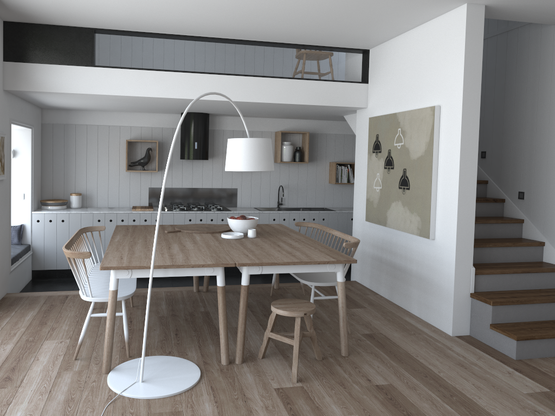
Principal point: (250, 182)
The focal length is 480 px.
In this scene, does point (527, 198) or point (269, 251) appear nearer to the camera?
point (269, 251)

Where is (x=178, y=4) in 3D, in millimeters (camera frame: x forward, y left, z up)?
(4228, 639, 1570)

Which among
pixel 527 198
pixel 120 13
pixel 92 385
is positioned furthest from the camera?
pixel 527 198

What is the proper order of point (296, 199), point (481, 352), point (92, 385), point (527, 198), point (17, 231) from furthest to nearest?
point (296, 199) > point (17, 231) > point (527, 198) > point (481, 352) > point (92, 385)

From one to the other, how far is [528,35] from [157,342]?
468 centimetres

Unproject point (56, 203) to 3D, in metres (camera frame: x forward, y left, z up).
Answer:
(6.52, 2.63, -0.29)

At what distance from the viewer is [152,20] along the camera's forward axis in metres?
4.75

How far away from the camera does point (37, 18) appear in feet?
15.6

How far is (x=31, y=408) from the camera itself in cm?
281

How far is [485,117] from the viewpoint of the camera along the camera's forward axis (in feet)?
18.1

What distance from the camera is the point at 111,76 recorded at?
512 centimetres

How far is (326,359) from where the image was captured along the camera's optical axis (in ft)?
11.8

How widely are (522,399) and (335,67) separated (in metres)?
3.92

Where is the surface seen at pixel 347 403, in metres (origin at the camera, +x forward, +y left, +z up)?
(2.95, -0.60, -1.37)

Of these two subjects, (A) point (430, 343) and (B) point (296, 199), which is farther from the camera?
(B) point (296, 199)

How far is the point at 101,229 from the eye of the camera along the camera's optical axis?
470 cm

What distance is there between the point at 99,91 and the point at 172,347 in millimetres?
2813

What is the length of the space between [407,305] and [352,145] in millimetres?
3481

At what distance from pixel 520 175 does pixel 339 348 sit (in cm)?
278

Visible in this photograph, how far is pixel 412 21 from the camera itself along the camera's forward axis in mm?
4589

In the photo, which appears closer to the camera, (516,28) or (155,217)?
(516,28)

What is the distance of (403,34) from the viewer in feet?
16.4

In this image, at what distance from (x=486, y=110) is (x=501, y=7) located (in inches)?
64.2
